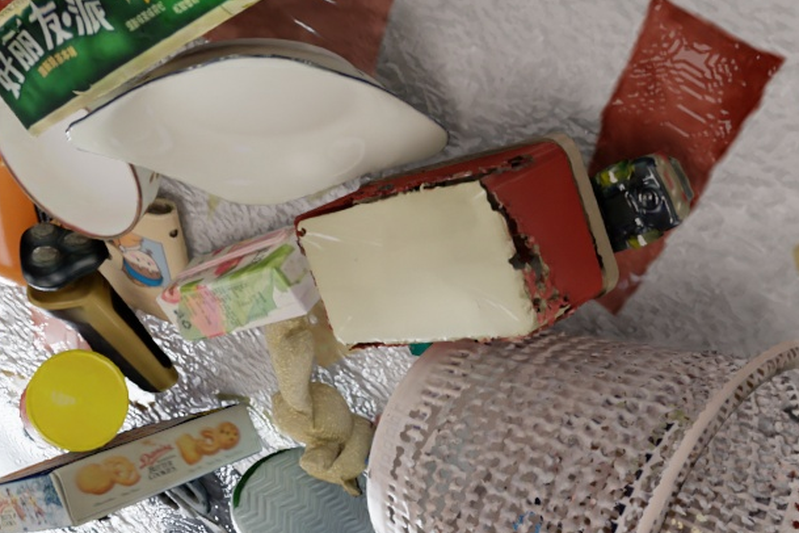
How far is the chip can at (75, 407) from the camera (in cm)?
93.3
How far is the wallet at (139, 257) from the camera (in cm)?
84.7
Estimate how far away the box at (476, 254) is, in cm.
62.3
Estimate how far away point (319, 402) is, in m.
0.79
